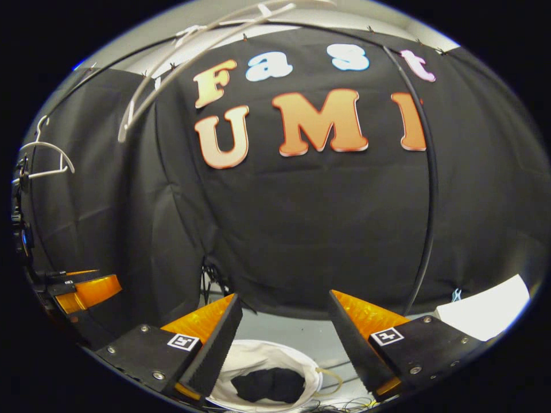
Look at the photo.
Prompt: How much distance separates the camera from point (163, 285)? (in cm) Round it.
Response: Approximately 92 cm.

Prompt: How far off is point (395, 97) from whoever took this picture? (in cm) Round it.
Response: It's 53 cm away.

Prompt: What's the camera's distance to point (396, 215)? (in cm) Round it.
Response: About 69 cm from the camera.

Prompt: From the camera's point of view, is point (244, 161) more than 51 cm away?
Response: yes

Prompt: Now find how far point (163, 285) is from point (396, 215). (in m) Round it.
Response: Looks like 1.40 m.

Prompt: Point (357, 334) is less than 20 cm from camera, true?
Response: yes

